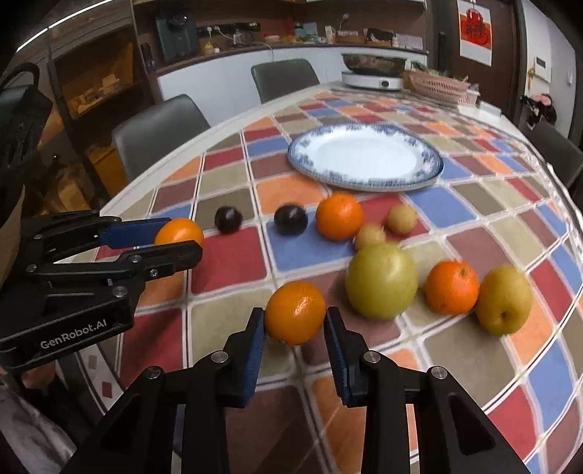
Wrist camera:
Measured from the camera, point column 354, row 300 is 0.132 meters away.
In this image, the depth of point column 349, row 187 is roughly 0.227 meters.
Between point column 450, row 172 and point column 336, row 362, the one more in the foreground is point column 336, row 362.
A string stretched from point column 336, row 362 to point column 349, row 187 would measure 0.182 meters.
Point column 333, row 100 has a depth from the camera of 0.569 meters.
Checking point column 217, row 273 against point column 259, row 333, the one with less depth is point column 259, row 333.
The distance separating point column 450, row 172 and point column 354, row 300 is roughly 0.257 meters.
